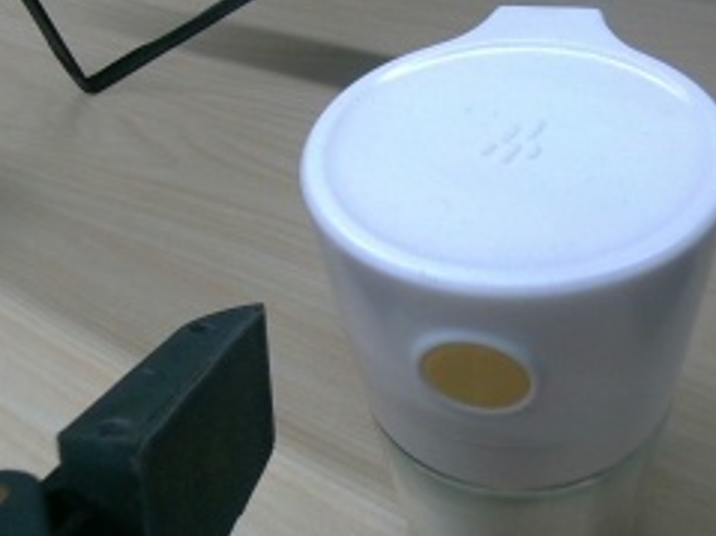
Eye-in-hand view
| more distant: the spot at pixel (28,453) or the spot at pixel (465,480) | the spot at pixel (28,453) |
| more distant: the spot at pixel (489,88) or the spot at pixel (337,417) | the spot at pixel (337,417) |
